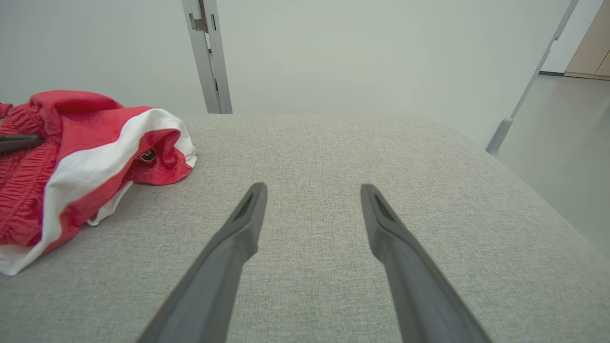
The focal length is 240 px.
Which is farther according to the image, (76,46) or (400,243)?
(76,46)

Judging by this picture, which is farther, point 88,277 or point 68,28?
point 68,28

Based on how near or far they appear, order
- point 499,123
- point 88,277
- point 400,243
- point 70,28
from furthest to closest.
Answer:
point 499,123, point 70,28, point 88,277, point 400,243

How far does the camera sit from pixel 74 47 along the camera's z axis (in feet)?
1.92

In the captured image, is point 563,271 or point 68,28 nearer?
point 563,271

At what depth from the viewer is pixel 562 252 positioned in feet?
0.70

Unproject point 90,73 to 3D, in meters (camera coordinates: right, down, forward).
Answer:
(-0.595, -0.272, 0.627)

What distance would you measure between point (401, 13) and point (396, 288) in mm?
722

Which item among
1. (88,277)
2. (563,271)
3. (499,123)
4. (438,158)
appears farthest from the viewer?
(499,123)

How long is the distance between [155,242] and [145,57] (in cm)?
63.2

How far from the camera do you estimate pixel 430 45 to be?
0.65 metres

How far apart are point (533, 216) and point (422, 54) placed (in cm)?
56.2

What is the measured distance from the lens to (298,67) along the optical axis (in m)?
0.66

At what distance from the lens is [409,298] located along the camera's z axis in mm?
62

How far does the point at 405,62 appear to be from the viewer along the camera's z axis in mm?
668

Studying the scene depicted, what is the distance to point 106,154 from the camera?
19.9cm

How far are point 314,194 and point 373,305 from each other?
0.378ft

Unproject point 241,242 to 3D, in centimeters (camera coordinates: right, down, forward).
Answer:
(-2.2, 2.5, 8.1)

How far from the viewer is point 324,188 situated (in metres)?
0.26

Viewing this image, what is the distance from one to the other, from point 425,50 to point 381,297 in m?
0.70

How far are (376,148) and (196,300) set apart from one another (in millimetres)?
311

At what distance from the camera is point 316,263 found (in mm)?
190

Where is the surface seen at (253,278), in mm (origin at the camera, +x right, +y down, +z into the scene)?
(-39, 82, 178)
